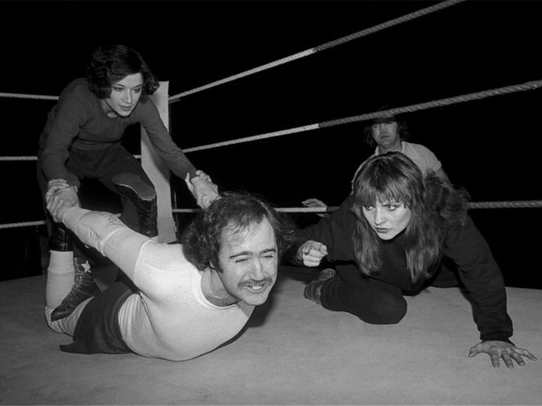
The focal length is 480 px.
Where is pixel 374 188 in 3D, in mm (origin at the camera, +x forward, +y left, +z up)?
(1164, -248, 36)

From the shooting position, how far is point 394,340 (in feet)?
3.83

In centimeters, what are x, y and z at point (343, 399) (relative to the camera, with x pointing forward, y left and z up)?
(89, -13, -36)

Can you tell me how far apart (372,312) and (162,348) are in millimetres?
552

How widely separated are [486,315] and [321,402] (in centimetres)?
47

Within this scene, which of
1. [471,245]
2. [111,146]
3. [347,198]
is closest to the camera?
[471,245]

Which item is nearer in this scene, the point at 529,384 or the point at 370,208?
the point at 529,384

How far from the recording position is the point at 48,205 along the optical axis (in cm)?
126

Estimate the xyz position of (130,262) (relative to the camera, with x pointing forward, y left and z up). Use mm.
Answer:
(1001, 295, -124)

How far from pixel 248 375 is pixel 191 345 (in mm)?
138

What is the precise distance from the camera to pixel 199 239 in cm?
97

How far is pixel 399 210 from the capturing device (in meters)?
1.16

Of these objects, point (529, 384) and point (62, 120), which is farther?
point (62, 120)

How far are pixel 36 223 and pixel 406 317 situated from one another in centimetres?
154

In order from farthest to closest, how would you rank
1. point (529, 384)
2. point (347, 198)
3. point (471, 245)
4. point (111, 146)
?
point (111, 146)
point (347, 198)
point (471, 245)
point (529, 384)

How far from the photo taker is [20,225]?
199 cm

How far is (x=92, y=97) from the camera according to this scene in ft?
4.86

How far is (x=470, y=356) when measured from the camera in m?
1.05

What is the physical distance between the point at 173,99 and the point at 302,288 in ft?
3.87

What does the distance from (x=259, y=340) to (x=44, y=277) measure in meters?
1.25

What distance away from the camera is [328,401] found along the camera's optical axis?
883mm

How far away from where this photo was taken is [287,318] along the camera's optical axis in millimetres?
1375

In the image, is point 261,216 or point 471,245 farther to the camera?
point 471,245
